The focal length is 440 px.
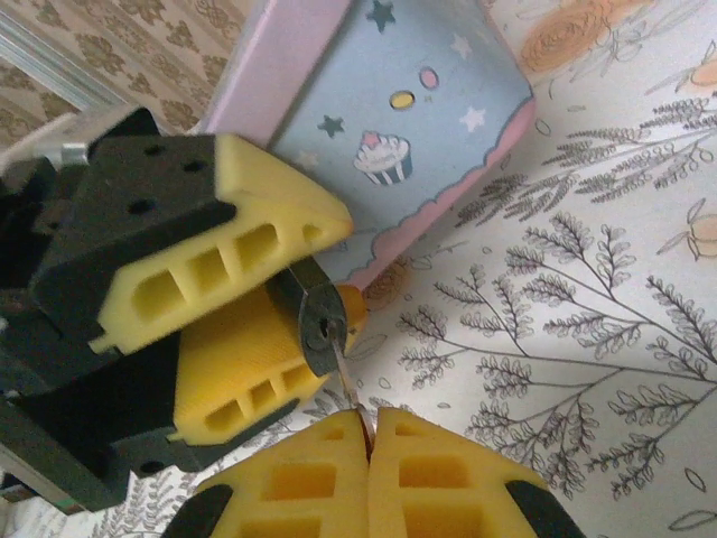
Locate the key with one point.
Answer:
(344, 379)

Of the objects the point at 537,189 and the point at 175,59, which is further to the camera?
the point at 175,59

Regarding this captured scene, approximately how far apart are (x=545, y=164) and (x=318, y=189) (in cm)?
10.0

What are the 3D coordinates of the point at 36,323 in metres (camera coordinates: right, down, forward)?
(-0.059, 0.010, 0.078)

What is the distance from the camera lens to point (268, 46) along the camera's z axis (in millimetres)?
100

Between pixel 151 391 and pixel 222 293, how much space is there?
0.128 ft

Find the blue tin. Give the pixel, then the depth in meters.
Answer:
(392, 146), 0.125 meters

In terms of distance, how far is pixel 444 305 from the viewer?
6.64 inches

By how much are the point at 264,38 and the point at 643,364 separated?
0.124 meters

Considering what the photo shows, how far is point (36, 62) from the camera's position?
64.8 cm

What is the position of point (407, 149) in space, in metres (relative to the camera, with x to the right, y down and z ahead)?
(0.013, -0.034, 0.126)

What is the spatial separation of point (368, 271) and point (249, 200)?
7.6 centimetres

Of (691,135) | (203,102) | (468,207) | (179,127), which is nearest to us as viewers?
(691,135)

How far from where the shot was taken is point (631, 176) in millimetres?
142

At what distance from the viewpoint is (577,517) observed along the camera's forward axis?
0.348 ft

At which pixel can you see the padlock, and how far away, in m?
(320, 322), 0.107 m

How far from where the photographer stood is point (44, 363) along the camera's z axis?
8.1 centimetres

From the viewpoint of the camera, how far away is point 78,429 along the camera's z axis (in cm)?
10.2

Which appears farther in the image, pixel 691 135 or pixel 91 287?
pixel 691 135

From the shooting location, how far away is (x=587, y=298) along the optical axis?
0.132 metres
